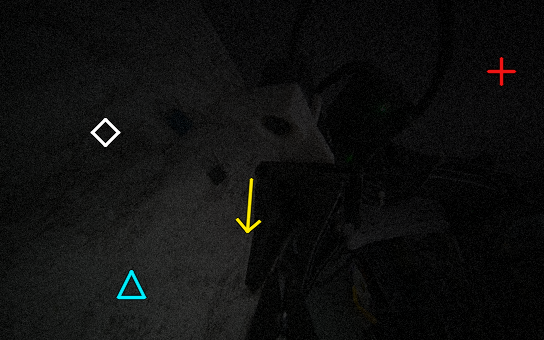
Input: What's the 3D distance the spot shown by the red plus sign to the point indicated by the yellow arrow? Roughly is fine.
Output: roughly 75 cm
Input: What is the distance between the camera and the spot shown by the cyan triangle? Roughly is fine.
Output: roughly 22 cm
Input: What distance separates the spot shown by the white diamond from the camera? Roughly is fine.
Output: roughly 25 cm
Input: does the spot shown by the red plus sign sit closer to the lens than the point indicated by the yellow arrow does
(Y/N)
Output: N
